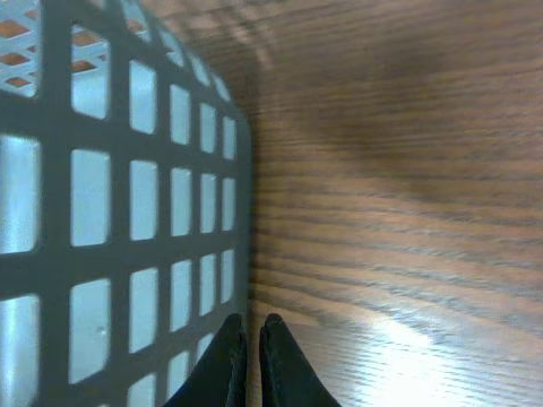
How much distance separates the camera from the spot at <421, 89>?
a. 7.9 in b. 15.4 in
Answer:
a
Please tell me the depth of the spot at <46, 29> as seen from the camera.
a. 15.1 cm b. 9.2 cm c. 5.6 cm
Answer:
b
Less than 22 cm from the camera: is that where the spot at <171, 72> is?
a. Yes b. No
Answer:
a
